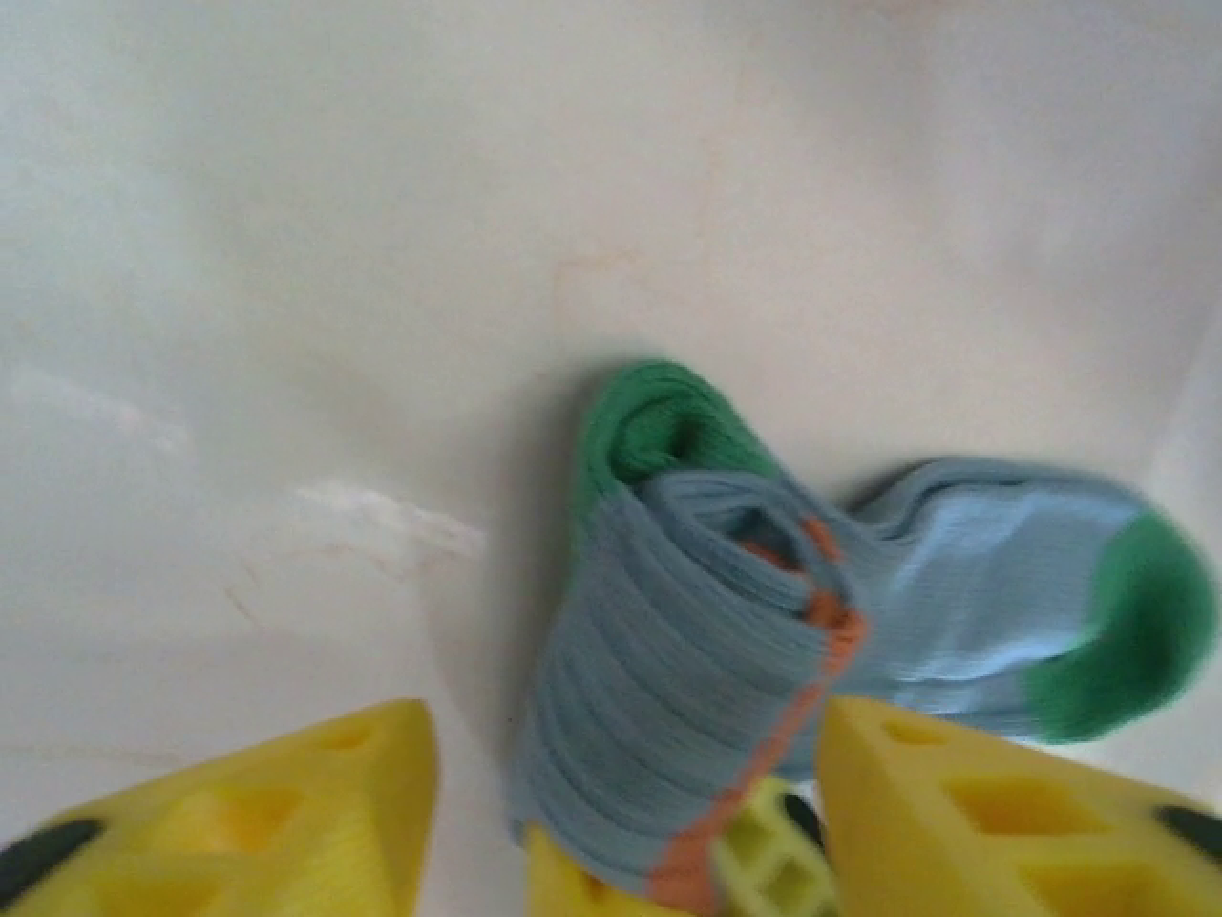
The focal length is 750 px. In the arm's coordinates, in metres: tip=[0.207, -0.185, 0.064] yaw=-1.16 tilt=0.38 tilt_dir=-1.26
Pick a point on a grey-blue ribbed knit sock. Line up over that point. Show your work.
Grey-blue ribbed knit sock: at (688, 633)
Spot straight below the gripper: (517, 531)
Error right in the image ≈ 0.016 m
Error up in the image ≈ 0.001 m
Image right, in the arm's axes = (cos(yaw), sin(yaw)) = (cos(-1.16), sin(-1.16)) = (0.399, -0.917)
Image up, in the arm's axes = (-sin(yaw), cos(yaw)) = (0.917, 0.399)
Move = error right × image right + error up × image up = 0.016 × (0.399, -0.917) + 0.001 × (0.917, 0.399) = (0.007, -0.014) m
New position = tip + move = (0.207, -0.185) + (0.007, -0.014) = (0.214, -0.199) m
Length of the move = √(0.007² + (-0.014)²) = 0.016 m
Lined up to begin with (within 0.02 m)? 0.016 < 0.02, so yes
